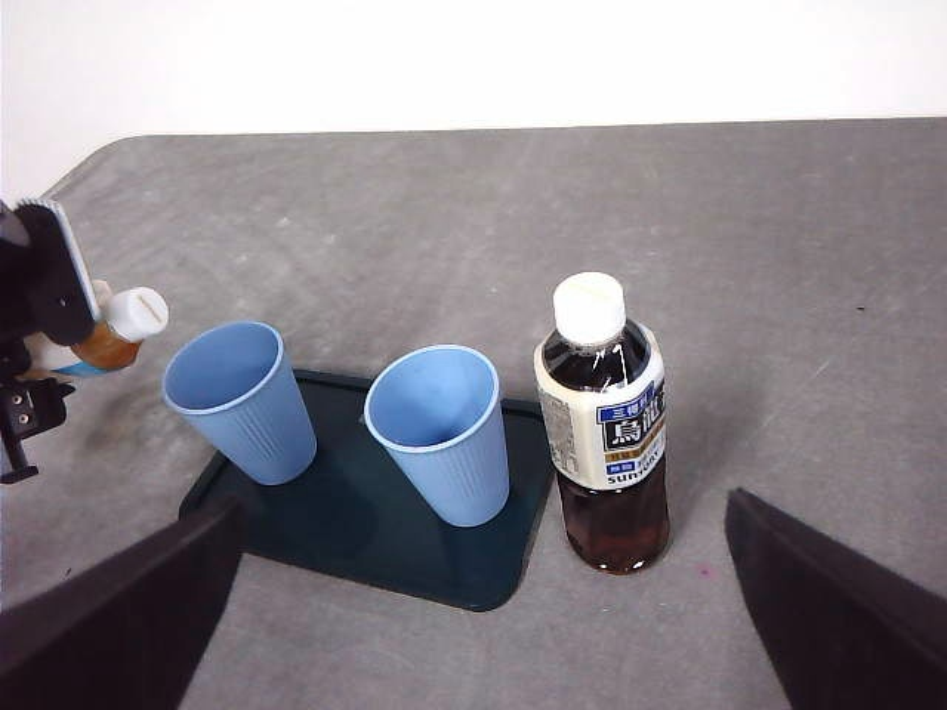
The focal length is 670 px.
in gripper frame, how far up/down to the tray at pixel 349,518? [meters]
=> Move the gripper 0.209 m down.
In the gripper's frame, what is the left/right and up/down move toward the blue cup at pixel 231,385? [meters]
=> Shift 0.188 m left and 0.129 m down.
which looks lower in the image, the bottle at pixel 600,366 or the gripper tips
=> The gripper tips are lower in the image.
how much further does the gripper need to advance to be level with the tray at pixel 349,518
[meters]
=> About 0.295 m.
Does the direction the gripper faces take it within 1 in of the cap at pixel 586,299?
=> no
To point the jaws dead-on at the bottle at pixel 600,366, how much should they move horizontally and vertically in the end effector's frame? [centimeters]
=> You'd move 5.1 cm right and 4.1 cm down.
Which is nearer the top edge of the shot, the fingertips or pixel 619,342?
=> Pixel 619,342 is nearer the top of the shot than the fingertips.
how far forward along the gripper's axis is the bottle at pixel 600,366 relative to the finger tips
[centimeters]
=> Approximately 17.1 cm.
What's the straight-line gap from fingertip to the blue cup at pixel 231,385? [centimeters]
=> I'd put it at 41.6 cm.
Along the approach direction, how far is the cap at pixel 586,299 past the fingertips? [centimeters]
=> Around 17.5 cm forward.
